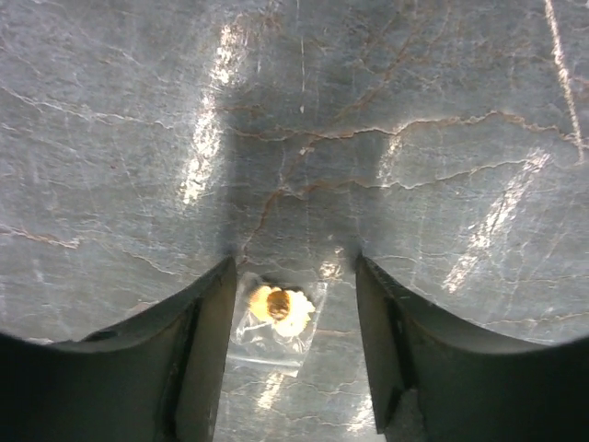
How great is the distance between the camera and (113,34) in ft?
0.369

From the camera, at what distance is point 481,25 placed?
11.1cm

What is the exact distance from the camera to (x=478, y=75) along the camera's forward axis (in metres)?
0.117

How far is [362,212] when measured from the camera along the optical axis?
14.0cm

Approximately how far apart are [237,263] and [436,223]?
0.082 metres

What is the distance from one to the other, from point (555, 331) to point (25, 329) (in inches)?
9.80

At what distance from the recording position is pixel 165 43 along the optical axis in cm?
11.4

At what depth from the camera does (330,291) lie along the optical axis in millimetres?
157

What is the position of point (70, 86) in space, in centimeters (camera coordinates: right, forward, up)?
(-7.7, 11.9, 4.5)

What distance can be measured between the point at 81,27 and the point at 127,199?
58 millimetres

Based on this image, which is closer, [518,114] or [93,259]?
[518,114]

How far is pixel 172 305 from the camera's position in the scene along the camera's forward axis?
0.097m

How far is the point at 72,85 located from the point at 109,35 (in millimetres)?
22

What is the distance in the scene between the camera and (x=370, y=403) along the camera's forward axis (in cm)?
19.1

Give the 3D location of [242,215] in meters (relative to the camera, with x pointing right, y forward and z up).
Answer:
(-0.022, 0.141, 0.002)

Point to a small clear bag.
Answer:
[275, 311]

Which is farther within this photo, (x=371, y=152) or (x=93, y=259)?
(x=93, y=259)
